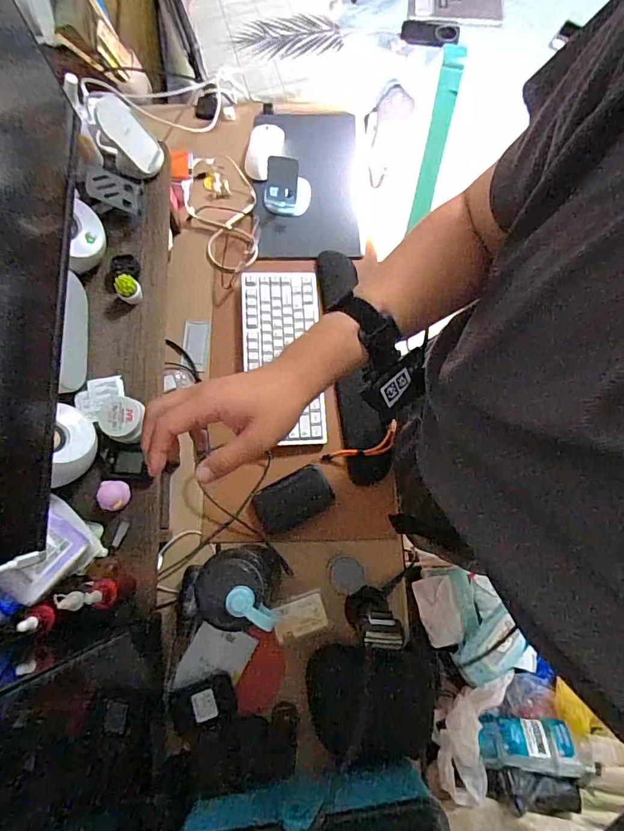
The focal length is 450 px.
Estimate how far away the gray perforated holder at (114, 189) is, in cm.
71.2
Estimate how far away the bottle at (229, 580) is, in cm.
59.7
